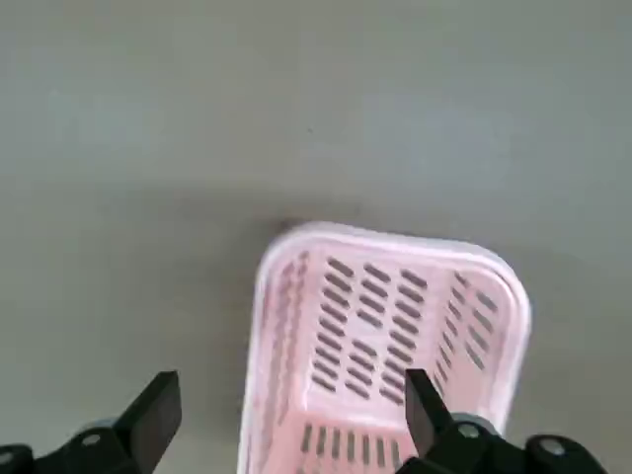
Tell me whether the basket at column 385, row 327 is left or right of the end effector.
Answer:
right
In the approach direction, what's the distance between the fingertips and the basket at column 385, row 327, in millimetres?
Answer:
276 millimetres
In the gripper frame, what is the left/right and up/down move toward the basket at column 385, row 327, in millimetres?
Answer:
right: 86 millimetres; down: 80 millimetres
